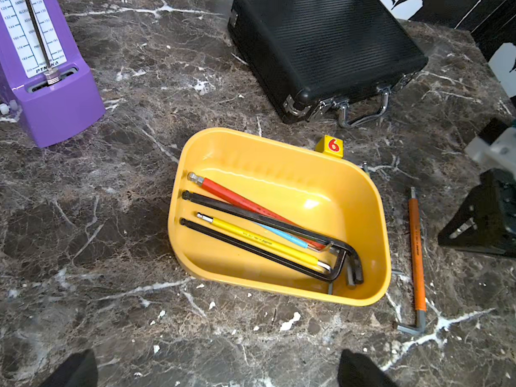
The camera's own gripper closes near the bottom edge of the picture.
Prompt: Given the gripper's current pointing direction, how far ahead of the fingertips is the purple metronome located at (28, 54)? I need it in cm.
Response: 23.7 cm

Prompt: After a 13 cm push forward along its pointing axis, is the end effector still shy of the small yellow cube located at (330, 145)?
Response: yes

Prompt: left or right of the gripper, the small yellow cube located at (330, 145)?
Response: right

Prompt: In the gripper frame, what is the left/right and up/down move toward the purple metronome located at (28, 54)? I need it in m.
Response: left: 0.182 m, up: 0.086 m

